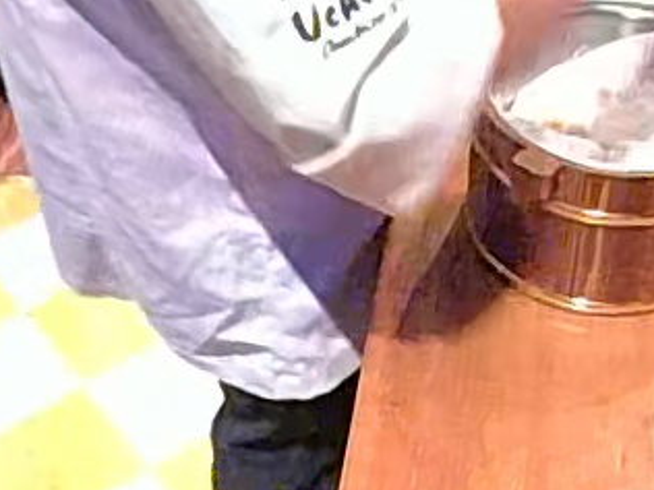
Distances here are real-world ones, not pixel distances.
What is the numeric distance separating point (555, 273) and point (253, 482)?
49.6 centimetres

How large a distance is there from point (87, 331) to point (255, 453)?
1134 mm

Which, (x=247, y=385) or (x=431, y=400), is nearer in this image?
(x=431, y=400)

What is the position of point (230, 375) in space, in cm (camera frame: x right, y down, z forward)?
(-7.5, 10.3, 92.7)

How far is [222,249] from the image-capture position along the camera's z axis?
0.823 metres

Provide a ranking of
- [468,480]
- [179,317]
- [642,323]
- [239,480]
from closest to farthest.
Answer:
[468,480], [642,323], [179,317], [239,480]

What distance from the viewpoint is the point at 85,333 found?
2188 millimetres

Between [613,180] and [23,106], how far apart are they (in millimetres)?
385

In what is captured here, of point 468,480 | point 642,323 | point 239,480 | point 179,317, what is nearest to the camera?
point 468,480

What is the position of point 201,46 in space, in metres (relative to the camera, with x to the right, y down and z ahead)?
(-0.055, -0.089, 0.533)

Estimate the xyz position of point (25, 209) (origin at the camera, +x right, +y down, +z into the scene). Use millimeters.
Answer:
(-541, -63, 2179)

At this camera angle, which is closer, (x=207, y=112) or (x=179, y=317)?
(x=207, y=112)

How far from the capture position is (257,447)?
1.104 meters

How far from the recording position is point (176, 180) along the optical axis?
2.536 ft

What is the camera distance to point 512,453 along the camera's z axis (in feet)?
2.329

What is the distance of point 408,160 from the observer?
53.8cm

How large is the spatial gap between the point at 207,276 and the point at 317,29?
0.368 meters

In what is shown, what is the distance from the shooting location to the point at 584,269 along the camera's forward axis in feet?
2.500

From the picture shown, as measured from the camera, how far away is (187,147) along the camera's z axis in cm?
76.3

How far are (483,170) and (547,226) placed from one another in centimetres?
5.5

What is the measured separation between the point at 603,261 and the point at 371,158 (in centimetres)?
27.2

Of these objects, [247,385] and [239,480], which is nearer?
[247,385]

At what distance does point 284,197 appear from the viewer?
800 millimetres
